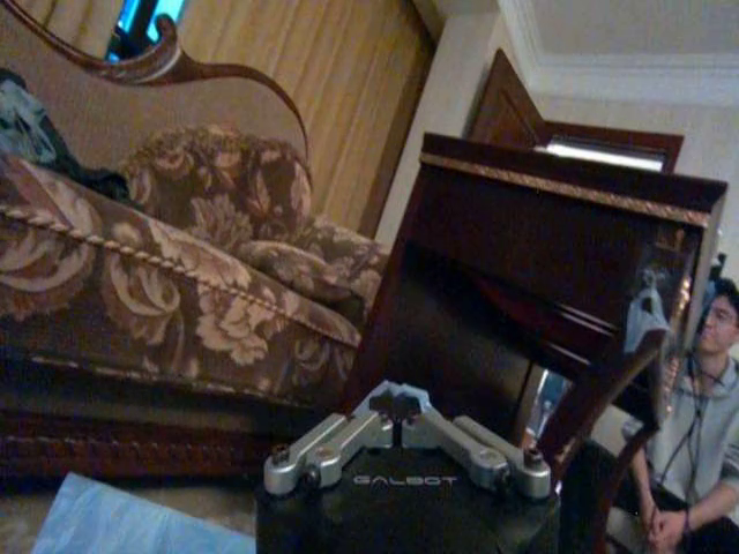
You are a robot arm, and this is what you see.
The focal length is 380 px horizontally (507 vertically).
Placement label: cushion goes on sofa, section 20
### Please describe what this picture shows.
The picture shows a tilted view of a room with an upholstered sofa, dark wooden furniture, a robotic gripper in the foreground, and a person seated at the right.

### Compute the depth of the surface at column 613, row 107 in camera coordinates. [m]
Roughly 2.88 meters from the viewpoint.

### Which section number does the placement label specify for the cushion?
Section 20

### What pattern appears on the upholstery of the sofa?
A floral and leaf pattern

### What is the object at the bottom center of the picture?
It is a robotic gripper with metallic linkages and a black body.

